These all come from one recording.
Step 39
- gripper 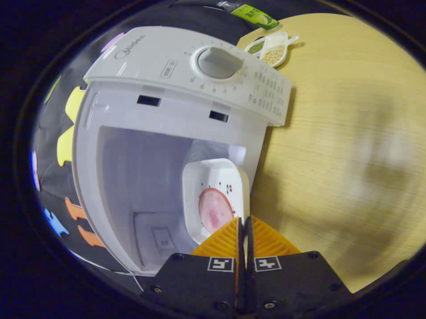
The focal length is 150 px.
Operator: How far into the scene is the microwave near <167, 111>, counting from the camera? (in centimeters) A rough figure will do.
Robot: 12 cm
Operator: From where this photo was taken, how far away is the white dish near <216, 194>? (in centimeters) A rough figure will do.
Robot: 20 cm
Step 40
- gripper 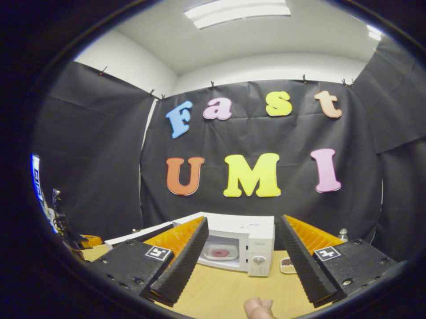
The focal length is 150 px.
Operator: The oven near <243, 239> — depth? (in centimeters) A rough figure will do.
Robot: 42 cm
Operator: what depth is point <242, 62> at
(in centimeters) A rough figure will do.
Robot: 166 cm
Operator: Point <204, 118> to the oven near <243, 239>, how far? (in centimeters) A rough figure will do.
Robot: 94 cm
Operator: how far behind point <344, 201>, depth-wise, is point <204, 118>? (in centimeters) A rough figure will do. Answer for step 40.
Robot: 52 cm
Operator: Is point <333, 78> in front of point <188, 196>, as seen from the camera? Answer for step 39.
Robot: yes
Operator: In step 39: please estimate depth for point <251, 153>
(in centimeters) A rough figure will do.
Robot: 19 cm
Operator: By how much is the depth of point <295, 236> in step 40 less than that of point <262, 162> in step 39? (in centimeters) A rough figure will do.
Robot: 13 cm
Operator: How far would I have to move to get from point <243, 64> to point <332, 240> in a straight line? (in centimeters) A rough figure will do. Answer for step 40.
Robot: 233 cm
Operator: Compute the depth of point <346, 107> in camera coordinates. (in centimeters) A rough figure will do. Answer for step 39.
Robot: 10 cm
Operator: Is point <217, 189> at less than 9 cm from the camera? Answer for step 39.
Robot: no
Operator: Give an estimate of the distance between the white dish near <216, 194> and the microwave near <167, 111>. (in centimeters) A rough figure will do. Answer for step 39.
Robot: 14 cm
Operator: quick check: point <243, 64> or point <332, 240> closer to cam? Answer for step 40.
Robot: point <332, 240>
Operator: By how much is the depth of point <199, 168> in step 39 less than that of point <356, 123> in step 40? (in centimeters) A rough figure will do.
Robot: 33 cm
